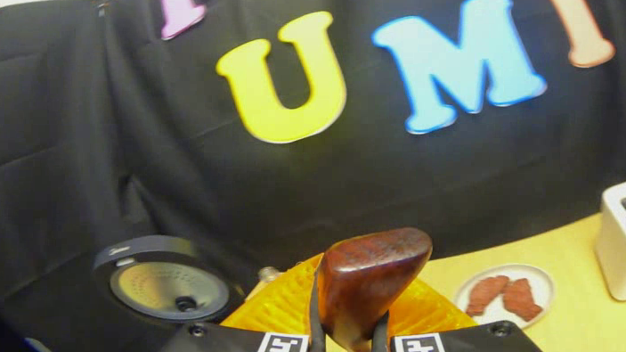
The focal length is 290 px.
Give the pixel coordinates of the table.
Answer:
[596, 327]

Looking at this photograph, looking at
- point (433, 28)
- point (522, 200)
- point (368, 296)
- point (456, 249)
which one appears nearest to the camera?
point (368, 296)

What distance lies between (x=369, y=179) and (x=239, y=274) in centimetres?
63.7

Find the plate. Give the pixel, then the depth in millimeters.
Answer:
(505, 295), 441 millimeters

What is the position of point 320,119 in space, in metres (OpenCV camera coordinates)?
(0.017, -0.156, 0.688)

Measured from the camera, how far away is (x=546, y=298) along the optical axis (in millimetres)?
367

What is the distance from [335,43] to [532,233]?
0.84 m

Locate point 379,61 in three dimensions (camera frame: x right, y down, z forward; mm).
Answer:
(156, -309, 611)

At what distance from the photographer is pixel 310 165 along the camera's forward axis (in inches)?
29.44

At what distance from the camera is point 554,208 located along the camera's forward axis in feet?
2.00

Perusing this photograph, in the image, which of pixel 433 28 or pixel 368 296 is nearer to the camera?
pixel 368 296

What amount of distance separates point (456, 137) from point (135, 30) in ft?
3.73

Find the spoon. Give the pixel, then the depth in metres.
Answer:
(363, 277), 0.076 metres

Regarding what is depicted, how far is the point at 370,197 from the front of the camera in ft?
2.43

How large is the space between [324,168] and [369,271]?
66.9 centimetres

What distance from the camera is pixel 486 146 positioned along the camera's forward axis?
2.011 ft

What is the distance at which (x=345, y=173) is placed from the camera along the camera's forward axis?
0.73 m

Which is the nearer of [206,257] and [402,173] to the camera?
[206,257]

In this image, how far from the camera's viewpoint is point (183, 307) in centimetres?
41.7

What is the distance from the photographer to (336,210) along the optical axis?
2.558 ft
